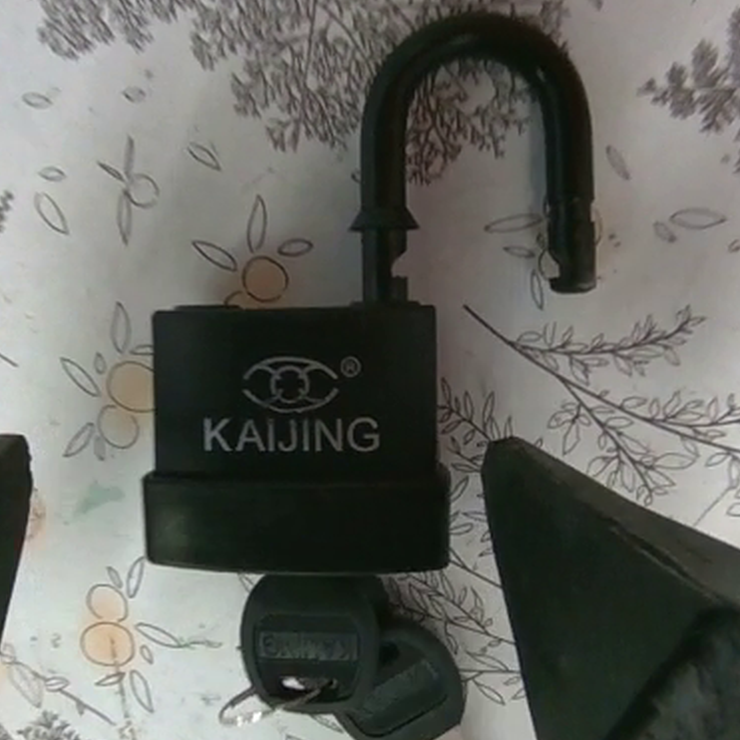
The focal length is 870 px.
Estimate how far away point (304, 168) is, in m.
0.17
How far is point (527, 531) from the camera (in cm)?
12.7
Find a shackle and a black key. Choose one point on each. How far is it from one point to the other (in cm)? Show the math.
Shackle: at (479, 34), depth: about 15.8 cm
Black key: at (409, 711), depth: about 17.5 cm
Difference across the image: about 13.2 cm
Depth difference = 17.5 - 15.8 = 1.7 cm
Straight-line distance = sqrt(difference across the image^2 + depth difference^2) = sqrt(13.2^2 + 1.7^2) = 13.3 cm
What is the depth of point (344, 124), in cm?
16.9
